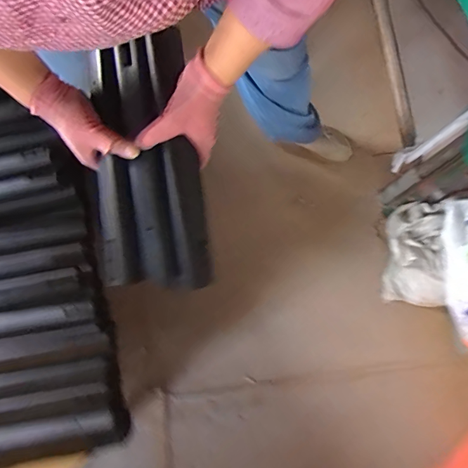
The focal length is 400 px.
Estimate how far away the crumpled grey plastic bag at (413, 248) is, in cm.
101.7
